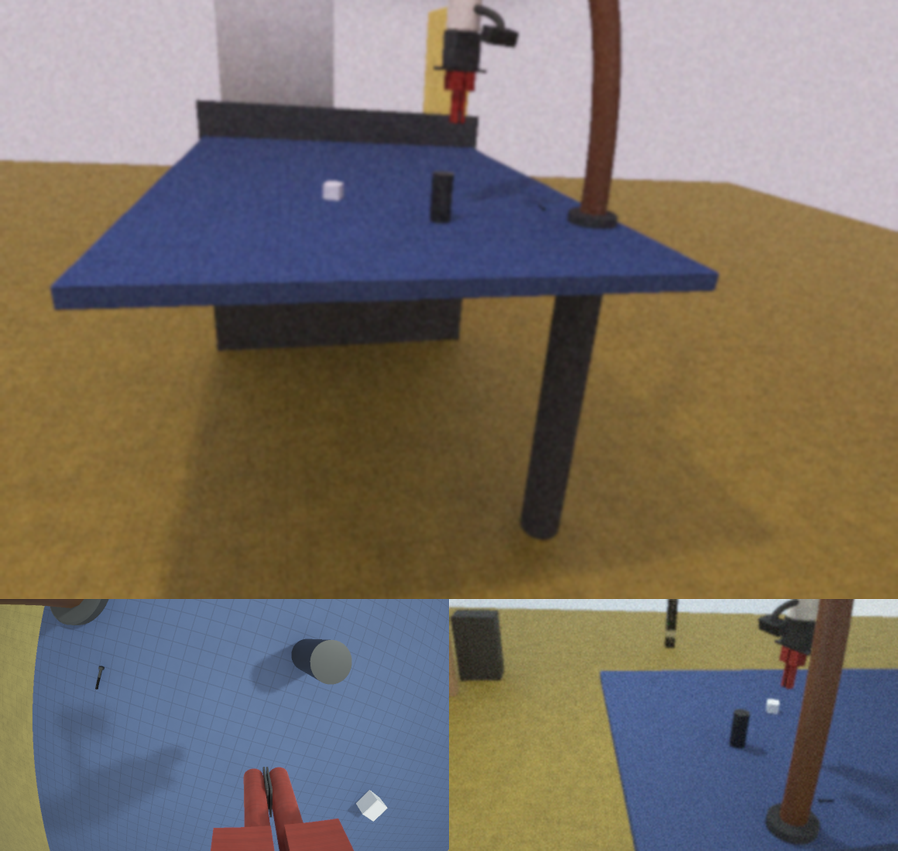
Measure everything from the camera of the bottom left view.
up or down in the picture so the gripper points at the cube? down
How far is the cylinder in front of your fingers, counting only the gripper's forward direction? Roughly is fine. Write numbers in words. seven centimetres
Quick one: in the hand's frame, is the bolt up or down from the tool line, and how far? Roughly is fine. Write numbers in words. five centimetres up
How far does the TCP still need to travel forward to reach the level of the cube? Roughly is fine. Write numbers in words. thirteen centimetres
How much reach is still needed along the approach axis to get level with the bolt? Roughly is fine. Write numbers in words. fifteen centimetres
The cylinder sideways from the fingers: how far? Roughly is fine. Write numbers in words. five centimetres to the right
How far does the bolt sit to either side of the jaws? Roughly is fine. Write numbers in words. eighteen centimetres to the left
